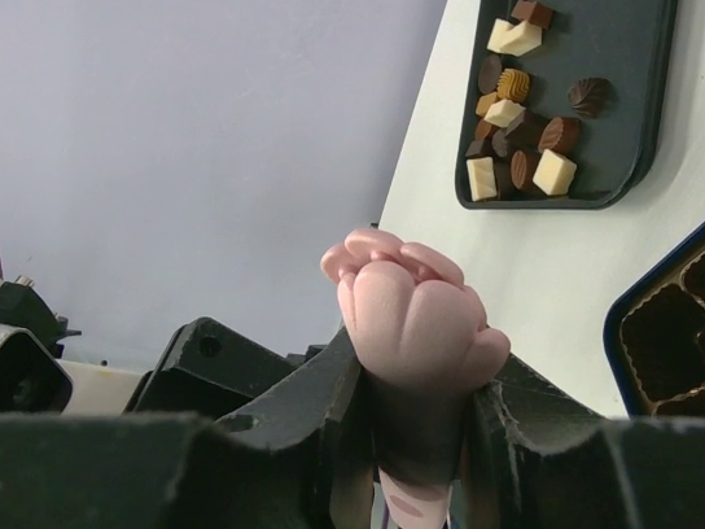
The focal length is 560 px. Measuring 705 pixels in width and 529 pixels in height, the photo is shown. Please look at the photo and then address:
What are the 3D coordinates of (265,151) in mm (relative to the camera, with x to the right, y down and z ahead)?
(-112, -150, 757)

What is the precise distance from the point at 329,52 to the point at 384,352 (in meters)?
0.66

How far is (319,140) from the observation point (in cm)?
76.2

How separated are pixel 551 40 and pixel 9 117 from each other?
1.987 feet

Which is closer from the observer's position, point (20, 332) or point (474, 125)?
point (20, 332)

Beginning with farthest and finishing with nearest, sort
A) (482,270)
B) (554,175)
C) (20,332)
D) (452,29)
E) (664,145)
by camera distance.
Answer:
(452,29) > (482,270) > (554,175) > (664,145) > (20,332)

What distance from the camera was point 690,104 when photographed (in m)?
0.29

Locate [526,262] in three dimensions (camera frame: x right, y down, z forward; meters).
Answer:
(0.139, -0.002, 0.431)

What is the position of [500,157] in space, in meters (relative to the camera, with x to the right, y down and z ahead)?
(0.128, -0.092, 0.468)

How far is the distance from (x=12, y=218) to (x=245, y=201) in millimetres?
279

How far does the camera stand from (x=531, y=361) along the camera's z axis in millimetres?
408

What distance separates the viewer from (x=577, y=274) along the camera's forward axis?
368mm

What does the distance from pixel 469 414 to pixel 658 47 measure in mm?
282

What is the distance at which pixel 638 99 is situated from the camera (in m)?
0.33

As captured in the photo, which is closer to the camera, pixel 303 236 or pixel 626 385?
pixel 626 385

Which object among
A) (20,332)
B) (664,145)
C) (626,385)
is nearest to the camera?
(20,332)

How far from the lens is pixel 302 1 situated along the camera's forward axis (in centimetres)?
67.0

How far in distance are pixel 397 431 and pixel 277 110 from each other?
665 mm

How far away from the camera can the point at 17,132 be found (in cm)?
69.8

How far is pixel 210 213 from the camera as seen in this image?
79.0cm

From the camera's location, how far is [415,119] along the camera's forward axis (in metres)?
0.71

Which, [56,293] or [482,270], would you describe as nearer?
[482,270]

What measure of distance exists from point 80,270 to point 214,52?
1.138ft
